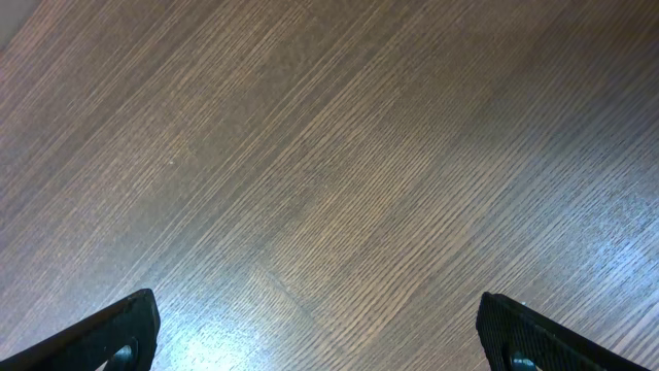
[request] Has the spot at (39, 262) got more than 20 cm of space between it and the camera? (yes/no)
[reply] yes
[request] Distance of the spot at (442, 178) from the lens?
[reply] 24.4 cm
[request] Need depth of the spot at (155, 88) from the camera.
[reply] 27.1 cm
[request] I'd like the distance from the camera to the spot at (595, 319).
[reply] 22.7 cm
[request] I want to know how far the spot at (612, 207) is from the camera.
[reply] 23.1 cm
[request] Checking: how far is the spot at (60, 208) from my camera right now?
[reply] 27.4 cm
